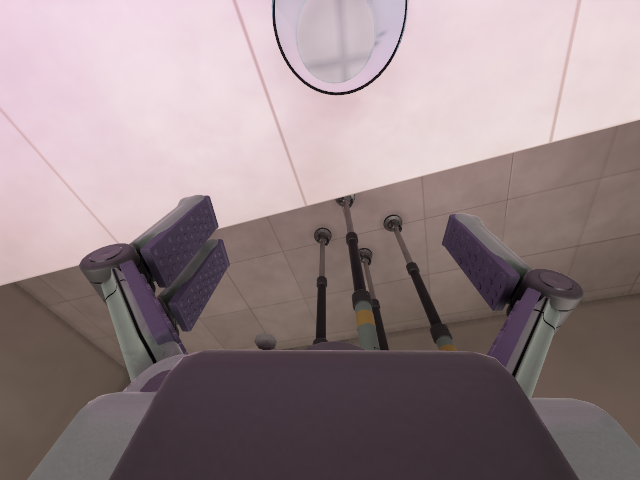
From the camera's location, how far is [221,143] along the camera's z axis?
295 mm

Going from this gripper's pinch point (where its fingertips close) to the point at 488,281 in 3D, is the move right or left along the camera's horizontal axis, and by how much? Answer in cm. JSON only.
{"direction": "right", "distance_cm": 6.0}

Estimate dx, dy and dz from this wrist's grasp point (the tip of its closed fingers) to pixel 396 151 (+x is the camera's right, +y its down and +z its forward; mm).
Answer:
(86, -102, 163)

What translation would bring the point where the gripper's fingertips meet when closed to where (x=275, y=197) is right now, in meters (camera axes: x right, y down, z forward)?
(-0.066, -0.053, 0.199)

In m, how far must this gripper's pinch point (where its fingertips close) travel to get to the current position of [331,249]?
1.286

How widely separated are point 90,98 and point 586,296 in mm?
2409

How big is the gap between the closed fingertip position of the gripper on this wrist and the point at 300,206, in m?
0.213

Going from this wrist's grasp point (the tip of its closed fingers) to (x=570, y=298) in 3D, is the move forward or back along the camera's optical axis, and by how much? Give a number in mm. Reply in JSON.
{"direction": "back", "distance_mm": 58}

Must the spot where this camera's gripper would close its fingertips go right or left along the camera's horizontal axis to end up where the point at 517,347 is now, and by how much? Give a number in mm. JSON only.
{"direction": "right", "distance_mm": 45}

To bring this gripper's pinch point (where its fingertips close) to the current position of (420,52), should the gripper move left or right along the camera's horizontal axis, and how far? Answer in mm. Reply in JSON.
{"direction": "right", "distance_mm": 94}

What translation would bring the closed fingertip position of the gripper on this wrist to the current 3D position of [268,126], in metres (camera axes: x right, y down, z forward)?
(-0.066, -0.126, 0.151)

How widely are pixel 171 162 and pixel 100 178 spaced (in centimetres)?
10.4

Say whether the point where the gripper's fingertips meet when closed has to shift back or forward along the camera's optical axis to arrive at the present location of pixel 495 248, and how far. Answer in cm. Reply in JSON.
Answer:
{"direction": "back", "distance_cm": 3.5}

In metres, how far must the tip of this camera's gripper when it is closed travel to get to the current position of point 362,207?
1.166

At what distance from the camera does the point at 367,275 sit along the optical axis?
4.122ft

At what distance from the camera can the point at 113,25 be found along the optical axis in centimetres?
23.8

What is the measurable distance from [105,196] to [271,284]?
128.6 cm

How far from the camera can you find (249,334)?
1.861m

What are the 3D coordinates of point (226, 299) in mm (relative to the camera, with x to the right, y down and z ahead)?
(-632, 402, 1660)

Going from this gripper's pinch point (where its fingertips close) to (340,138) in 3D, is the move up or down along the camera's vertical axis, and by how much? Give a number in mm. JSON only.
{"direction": "up", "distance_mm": 115}
